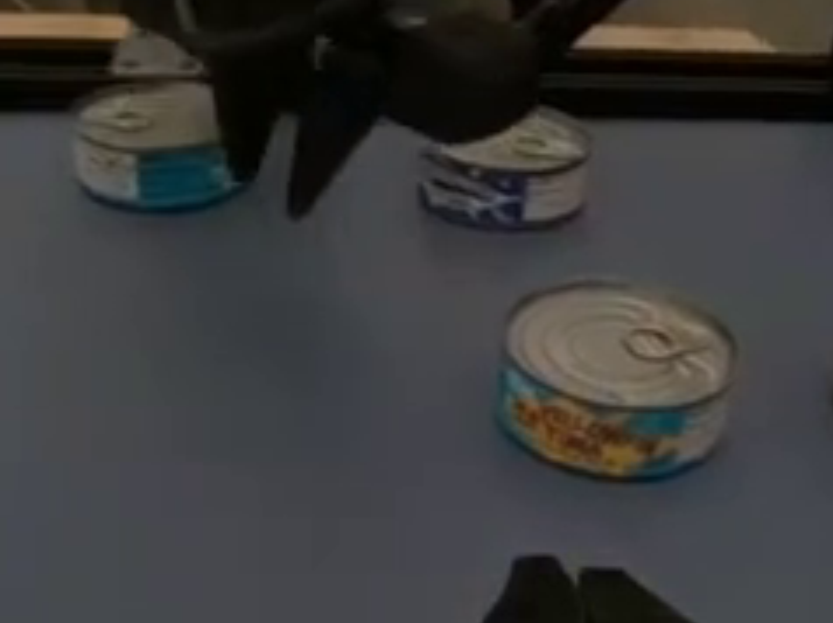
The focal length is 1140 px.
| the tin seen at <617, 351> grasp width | 0.08 meters |
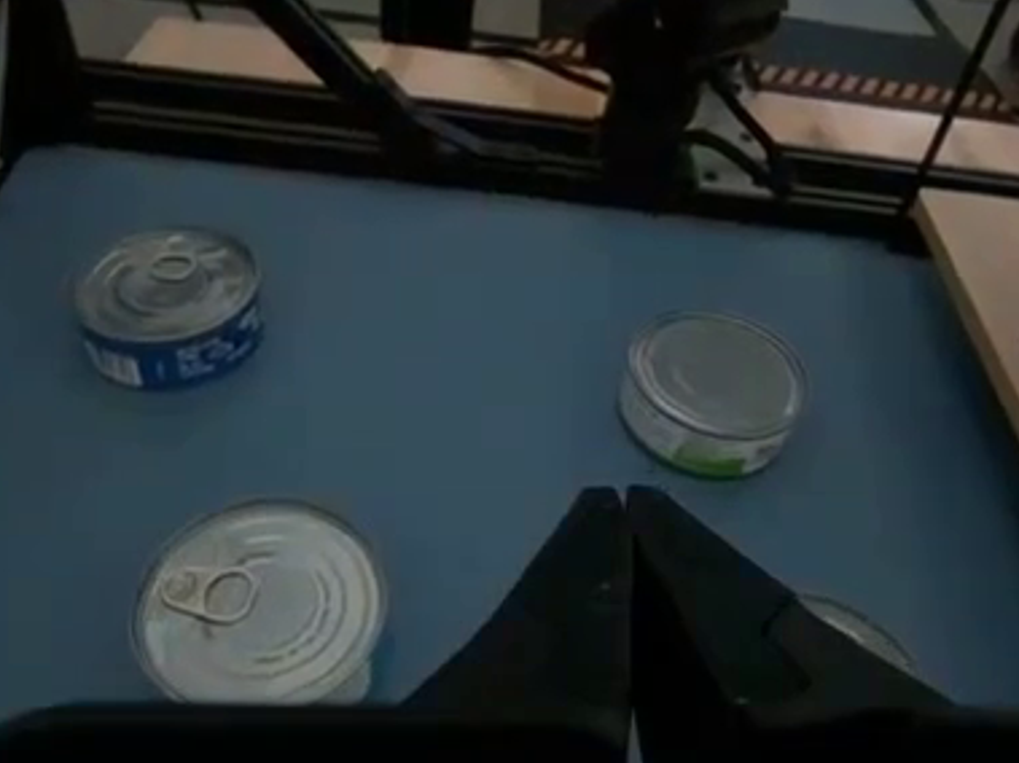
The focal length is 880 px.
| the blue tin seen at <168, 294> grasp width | 0.08 meters |
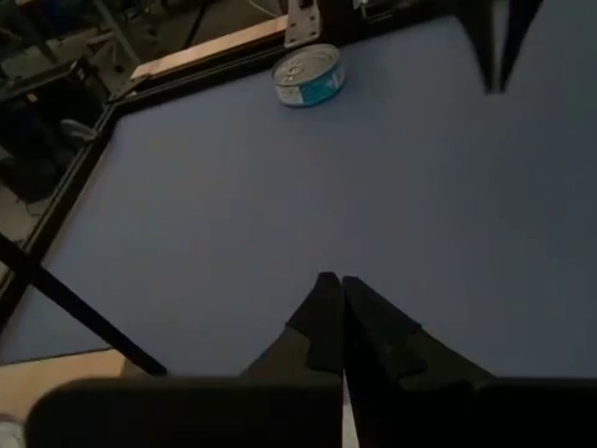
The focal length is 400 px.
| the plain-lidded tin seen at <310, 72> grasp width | 0.08 meters |
